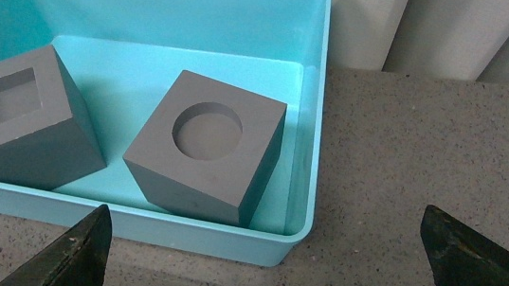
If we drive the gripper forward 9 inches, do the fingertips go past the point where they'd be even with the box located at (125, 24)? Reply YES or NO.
NO
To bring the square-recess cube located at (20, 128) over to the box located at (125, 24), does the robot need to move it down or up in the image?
up
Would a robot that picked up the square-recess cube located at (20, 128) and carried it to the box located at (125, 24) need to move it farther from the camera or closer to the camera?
farther
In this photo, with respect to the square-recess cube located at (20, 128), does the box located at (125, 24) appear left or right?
right
